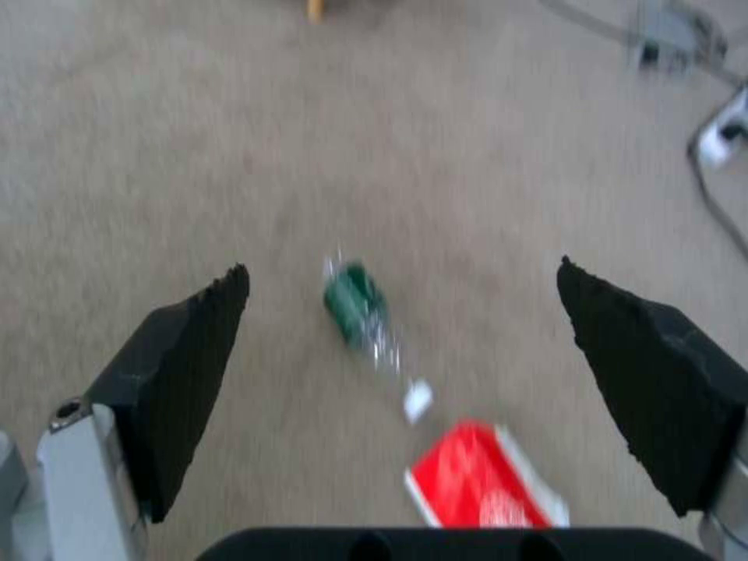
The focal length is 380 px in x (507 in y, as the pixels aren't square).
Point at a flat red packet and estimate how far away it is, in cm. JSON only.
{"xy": [479, 487], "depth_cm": 36.4}
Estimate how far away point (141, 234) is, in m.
0.515
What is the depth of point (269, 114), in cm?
68.0
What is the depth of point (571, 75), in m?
0.879
